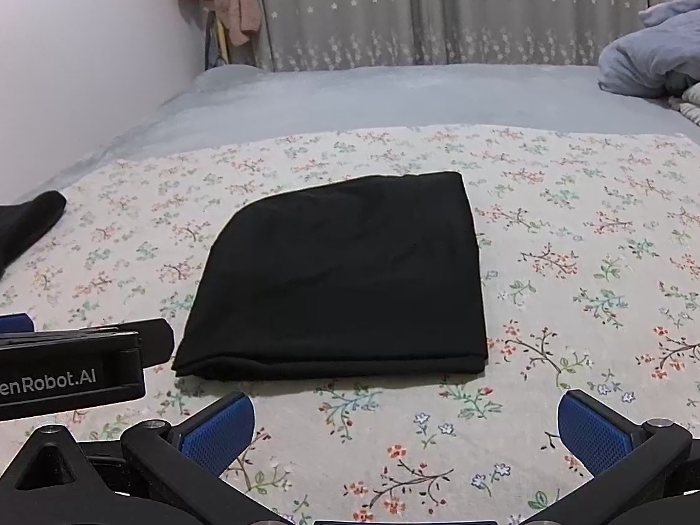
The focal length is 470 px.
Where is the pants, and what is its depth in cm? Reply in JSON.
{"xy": [344, 288], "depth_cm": 31.5}
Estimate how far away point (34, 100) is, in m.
1.171
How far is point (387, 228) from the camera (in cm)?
37.3
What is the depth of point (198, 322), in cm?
29.0
